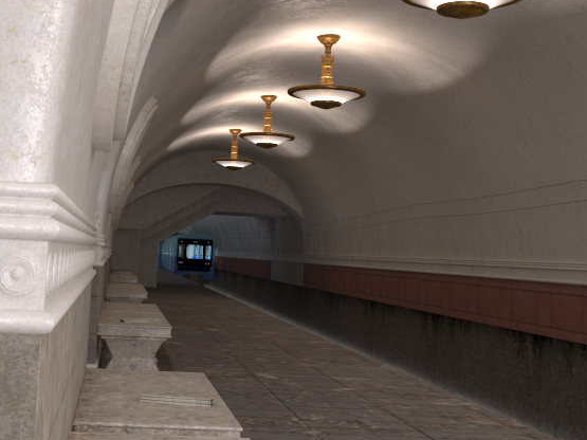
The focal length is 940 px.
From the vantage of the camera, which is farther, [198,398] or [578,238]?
[578,238]

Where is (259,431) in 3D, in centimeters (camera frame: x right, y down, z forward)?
(-22, 136, 612)

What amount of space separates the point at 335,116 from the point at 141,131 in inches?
353

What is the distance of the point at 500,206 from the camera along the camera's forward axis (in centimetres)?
1356

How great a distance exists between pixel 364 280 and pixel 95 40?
18.9 metres

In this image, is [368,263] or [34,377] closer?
[34,377]

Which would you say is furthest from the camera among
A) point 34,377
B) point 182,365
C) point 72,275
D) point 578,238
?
point 578,238

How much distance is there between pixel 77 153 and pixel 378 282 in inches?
698

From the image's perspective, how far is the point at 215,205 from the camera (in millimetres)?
28771

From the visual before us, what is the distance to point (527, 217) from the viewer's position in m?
12.8

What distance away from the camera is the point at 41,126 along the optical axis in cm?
163

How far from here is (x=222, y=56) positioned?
1168 centimetres

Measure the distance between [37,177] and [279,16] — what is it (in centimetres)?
924

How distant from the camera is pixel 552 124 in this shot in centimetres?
1120

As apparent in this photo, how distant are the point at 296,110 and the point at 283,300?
45.4ft

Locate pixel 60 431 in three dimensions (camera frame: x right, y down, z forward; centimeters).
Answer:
(-62, 57, 249)

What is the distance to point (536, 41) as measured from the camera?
33.1ft

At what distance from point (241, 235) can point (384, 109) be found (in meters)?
25.7

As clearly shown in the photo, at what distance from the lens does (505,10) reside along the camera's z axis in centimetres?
980

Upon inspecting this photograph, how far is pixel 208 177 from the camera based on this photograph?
86.2 feet

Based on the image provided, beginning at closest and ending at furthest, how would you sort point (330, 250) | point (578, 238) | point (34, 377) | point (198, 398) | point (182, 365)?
point (34, 377), point (198, 398), point (182, 365), point (578, 238), point (330, 250)

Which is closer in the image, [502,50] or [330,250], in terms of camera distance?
[502,50]

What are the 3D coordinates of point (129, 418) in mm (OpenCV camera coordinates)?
(-603, 728, 3443)
